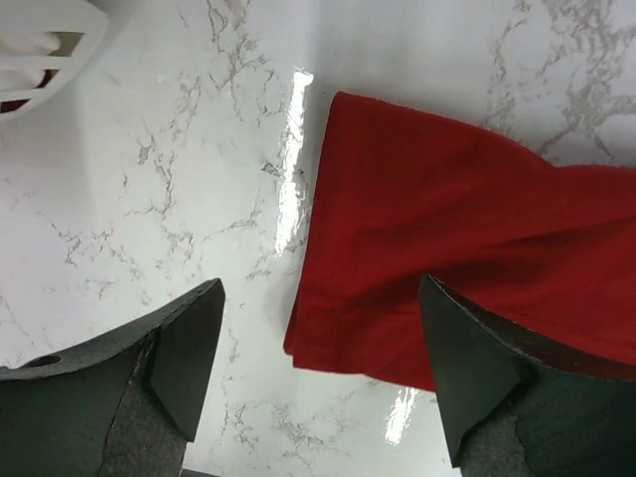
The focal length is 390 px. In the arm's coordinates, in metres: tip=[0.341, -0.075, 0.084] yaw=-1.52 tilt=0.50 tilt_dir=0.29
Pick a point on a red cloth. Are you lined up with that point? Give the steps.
Red cloth: pixel (422, 193)
Spot straight below the gripper: (335, 231)
Gap right in the image: about 0.043 m
Gap up in the image: about 0.022 m
Image right, in the arm's axes = (cos(yaw), sin(yaw)) = (cos(-1.52), sin(-1.52)) = (0.051, -0.999)
Image up, in the arm's axes = (-sin(yaw), cos(yaw)) = (0.999, 0.051)
Move = gap right * image right + gap up * image up = 0.043 * (0.051, -0.999) + 0.022 * (0.999, 0.051) = (0.024, -0.042) m
New position = tip + move = (0.341, -0.075) + (0.024, -0.042) = (0.365, -0.117) m
Distance to move = sqrt(0.024^2 + (-0.042)^2) = 0.048 m
Lined up (within 0.02 m)? 0.048 >= 0.02, so no
